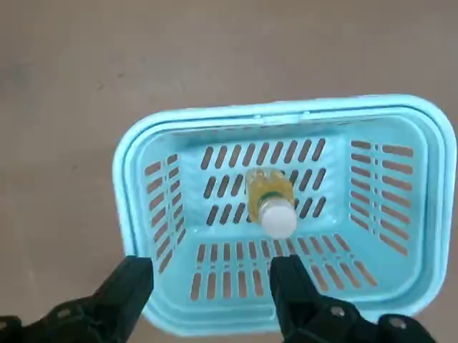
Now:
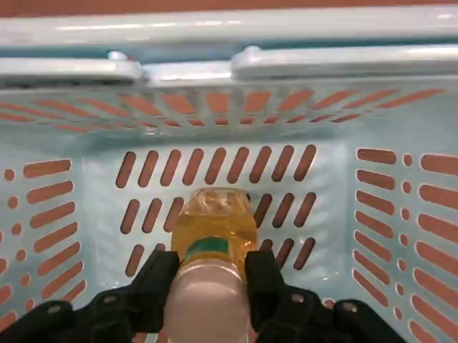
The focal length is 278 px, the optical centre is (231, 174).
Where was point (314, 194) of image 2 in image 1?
[324, 169]
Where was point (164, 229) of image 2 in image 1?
[231, 194]
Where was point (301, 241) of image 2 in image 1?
[317, 199]
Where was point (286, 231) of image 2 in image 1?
[307, 193]
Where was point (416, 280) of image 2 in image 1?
[382, 211]
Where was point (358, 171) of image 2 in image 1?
[352, 154]
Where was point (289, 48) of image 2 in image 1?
[321, 112]
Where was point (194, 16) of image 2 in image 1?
[288, 103]
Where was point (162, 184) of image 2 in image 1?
[229, 166]
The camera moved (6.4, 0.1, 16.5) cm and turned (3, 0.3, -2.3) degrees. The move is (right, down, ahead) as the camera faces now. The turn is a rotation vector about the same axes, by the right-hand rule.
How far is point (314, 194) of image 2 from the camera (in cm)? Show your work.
Same point in image 1: (324, 169)
Lens distortion: small
Without the rotation = (324, 169) rotated by (-3, -0.3, 2.3) degrees = (322, 187)
Disparity in x = 322 - 314 = 8 px, too small to triangulate
Estimated depth ≈ 27.6 cm
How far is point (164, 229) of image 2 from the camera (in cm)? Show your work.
Same point in image 1: (231, 194)
Lens distortion: small
Without the rotation = (231, 194) rotated by (-3, -0.3, 2.3) degrees = (228, 209)
Disparity in x = 228 - 164 = 64 px
Pixels from centre = 228 - 231 = -3 px
Depth = (focal length · move right - pixels from centre · move ahead) / disparity = (278 · 6.4 - (-3) · 16.5) / 64 = (1779.2 - (-49.5)) / 64 = 1828.7 / 64 = 28.6 cm
